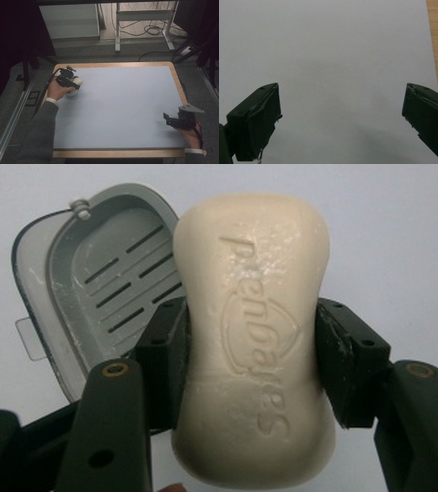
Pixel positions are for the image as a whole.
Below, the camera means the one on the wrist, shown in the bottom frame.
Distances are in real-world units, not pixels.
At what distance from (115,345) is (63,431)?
0.099 metres

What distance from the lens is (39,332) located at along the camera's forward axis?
5.11 inches

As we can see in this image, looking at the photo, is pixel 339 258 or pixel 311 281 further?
pixel 339 258

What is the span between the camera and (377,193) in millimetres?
199

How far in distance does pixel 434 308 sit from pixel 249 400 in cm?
16.8

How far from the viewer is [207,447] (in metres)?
0.086

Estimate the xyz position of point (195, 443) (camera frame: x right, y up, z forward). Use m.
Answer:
(-0.007, -0.034, 0.088)

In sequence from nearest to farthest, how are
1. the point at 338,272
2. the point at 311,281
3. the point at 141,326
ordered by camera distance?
the point at 311,281
the point at 141,326
the point at 338,272

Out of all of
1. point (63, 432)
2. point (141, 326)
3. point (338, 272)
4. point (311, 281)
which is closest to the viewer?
point (63, 432)

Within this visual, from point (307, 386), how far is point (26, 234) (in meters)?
0.144

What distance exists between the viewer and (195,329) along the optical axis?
0.307 ft

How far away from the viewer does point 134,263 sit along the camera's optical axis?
0.165 metres

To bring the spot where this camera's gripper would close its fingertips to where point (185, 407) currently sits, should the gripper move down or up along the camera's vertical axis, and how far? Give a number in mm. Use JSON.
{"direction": "down", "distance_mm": 29}

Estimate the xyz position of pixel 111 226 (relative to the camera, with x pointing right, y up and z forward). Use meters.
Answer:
(-0.060, 0.057, 0.169)

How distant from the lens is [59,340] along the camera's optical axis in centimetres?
14.3

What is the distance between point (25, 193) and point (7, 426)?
0.206 m

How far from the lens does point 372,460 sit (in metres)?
0.173

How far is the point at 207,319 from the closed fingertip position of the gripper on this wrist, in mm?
21

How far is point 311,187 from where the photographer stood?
0.201 m

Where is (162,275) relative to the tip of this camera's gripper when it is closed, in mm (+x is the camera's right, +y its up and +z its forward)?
(-39, 24, 53)

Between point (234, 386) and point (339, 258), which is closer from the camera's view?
point (234, 386)

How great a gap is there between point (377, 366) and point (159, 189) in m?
0.186

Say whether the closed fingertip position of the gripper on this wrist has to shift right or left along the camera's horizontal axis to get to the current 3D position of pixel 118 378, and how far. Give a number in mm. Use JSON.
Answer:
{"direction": "left", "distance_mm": 33}

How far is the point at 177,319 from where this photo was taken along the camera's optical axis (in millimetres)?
89

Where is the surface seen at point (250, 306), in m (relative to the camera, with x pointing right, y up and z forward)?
(0.010, 0.006, 0.088)

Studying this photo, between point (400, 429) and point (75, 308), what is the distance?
0.536ft

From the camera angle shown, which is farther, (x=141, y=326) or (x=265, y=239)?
(x=141, y=326)
